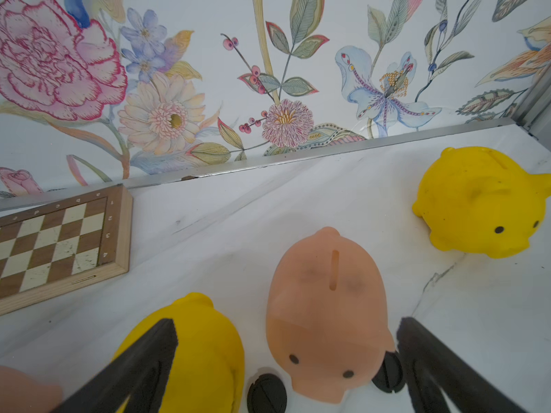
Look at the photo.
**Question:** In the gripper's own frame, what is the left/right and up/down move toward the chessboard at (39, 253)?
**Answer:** left by 29.3 cm, down by 8.6 cm

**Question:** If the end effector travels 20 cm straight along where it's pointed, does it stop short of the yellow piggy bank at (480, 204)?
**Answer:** no

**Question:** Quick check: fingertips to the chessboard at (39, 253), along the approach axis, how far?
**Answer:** about 15.5 cm

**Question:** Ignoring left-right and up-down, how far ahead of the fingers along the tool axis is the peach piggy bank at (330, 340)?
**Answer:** about 3.2 cm

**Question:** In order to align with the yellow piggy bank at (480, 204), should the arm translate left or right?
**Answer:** right

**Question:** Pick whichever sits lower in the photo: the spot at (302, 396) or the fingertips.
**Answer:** the spot at (302, 396)

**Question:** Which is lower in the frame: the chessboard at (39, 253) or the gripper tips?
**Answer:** the gripper tips

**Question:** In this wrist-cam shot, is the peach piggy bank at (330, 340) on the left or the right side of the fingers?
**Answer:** right

